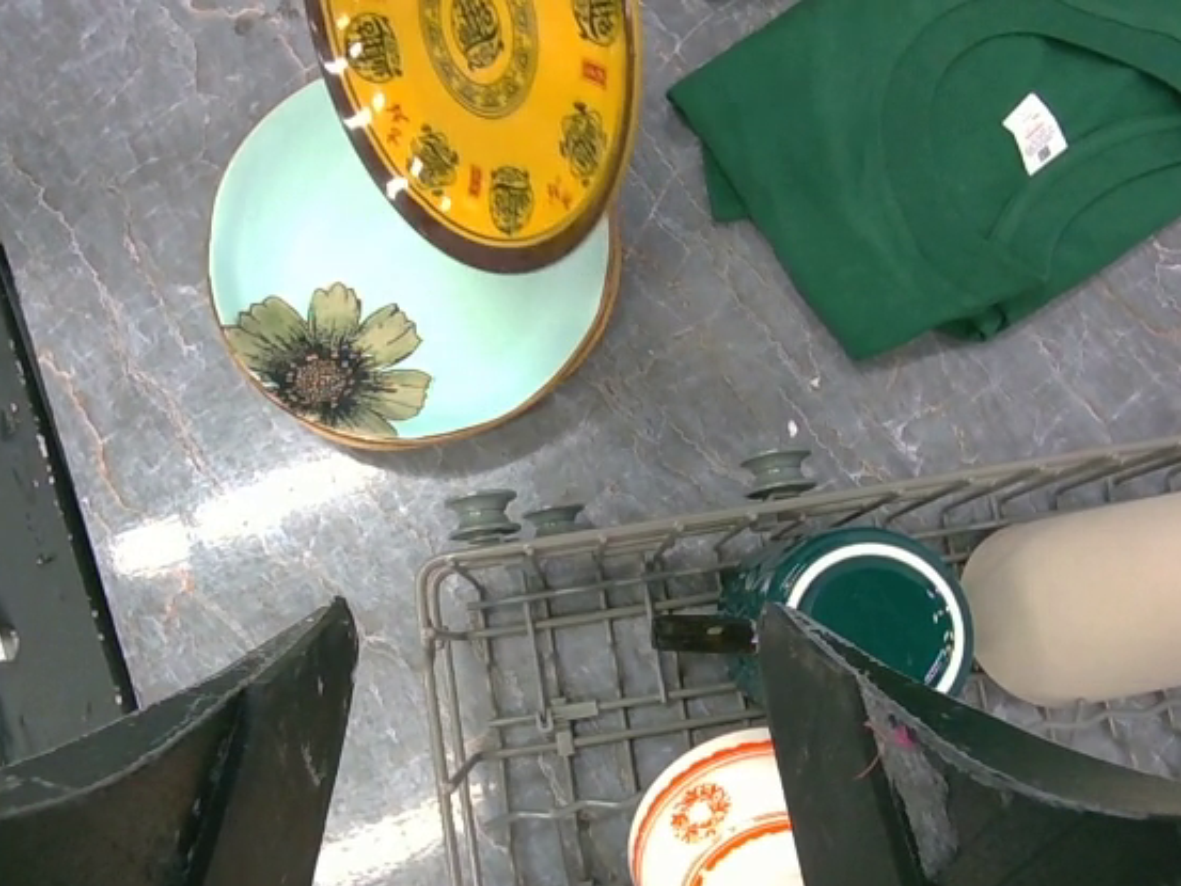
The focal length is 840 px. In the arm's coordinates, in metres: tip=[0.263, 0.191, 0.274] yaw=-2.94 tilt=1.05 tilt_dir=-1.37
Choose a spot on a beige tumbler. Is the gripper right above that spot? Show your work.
Beige tumbler: pixel (1115, 598)
Going straight down, the gripper lands at: (557, 653)
Gap right in the picture ≈ 0.203 m
Gap up in the picture ≈ 0.017 m
Picture right, in the arm's axes = (cos(yaw), sin(yaw)) = (cos(-2.94), sin(-2.94)) = (-0.980, -0.200)
Picture up, in the arm's axes = (-sin(yaw), cos(yaw)) = (0.200, -0.980)
Move = gap right * picture right + gap up * picture up = 0.203 * (-0.980, -0.200) + 0.017 * (0.200, -0.980) = (-0.196, -0.057) m
Goal = tip + move = (0.263, 0.191) + (-0.196, -0.057) = (0.067, 0.134) m
Distance to move = sqrt((-0.196)^2 + (-0.057)^2) = 0.204 m
Lined up (within 0.02 m)? 0.204 >= 0.02, so no
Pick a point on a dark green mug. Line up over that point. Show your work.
Dark green mug: pixel (872, 611)
Going straight down, the gripper lands at: (557, 653)
Gap right in the picture ≈ 0.119 m
Gap up in the picture ≈ 0.013 m
Picture right, in the arm's axes = (cos(yaw), sin(yaw)) = (cos(-2.94), sin(-2.94)) = (-0.980, -0.200)
Picture up, in the arm's axes = (-sin(yaw), cos(yaw)) = (0.200, -0.980)
Move = gap right * picture right + gap up * picture up = 0.119 * (-0.980, -0.200) + 0.013 * (0.200, -0.980) = (-0.114, -0.037) m
Goal = tip + move = (0.263, 0.191) + (-0.114, -0.037) = (0.149, 0.154) m
Distance to move = sqrt((-0.114)^2 + (-0.037)^2) = 0.120 m
Lined up before moving (within 0.02 m)? 0.120 >= 0.02, so no
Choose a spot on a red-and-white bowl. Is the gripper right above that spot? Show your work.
Red-and-white bowl: pixel (725, 878)
Going straight down, the gripper lands at: (557, 653)
Gap right in the picture ≈ 0.063 m
Gap up in the picture ≈ -0.085 m
Picture right, in the arm's axes = (cos(yaw), sin(yaw)) = (cos(-2.94), sin(-2.94)) = (-0.980, -0.200)
Picture up, in the arm's axes = (-sin(yaw), cos(yaw)) = (0.200, -0.980)
Move = gap right * picture right + gap up * picture up = 0.063 * (-0.980, -0.200) + (-0.085) * (0.200, -0.980) = (-0.079, 0.071) m
Goal = tip + move = (0.263, 0.191) + (-0.079, 0.071) = (0.184, 0.262) m
Distance to move = sqrt((-0.079)^2 + 0.071^2) = 0.106 m
Lined up (within 0.02 m)? 0.106 >= 0.02, so no
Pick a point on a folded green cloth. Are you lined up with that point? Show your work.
Folded green cloth: pixel (955, 150)
Going straight down, the gripper lands at: (557, 653)
Gap right in the picture ≈ 0.201 m
Gap up in the picture ≈ 0.249 m
Picture right, in the arm's axes = (cos(yaw), sin(yaw)) = (cos(-2.94), sin(-2.94)) = (-0.980, -0.200)
Picture up, in the arm's axes = (-sin(yaw), cos(yaw)) = (0.200, -0.980)
Move = gap right * picture right + gap up * picture up = 0.201 * (-0.980, -0.200) + 0.249 * (0.200, -0.980) = (-0.147, -0.284) m
Goal = tip + move = (0.263, 0.191) + (-0.147, -0.284) = (0.116, -0.093) m
Distance to move = sqrt((-0.147)^2 + (-0.284)^2) = 0.320 m
Lined up (within 0.02 m)? 0.320 >= 0.02, so no
